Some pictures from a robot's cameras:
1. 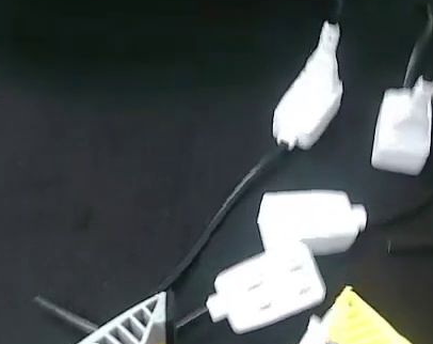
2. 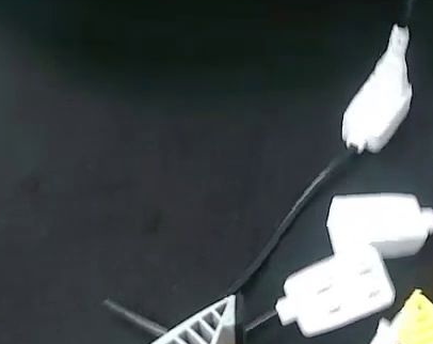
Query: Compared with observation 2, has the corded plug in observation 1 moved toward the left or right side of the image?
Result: Left
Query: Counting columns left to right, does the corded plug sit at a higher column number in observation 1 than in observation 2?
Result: No
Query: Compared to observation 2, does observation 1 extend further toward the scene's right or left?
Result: Right
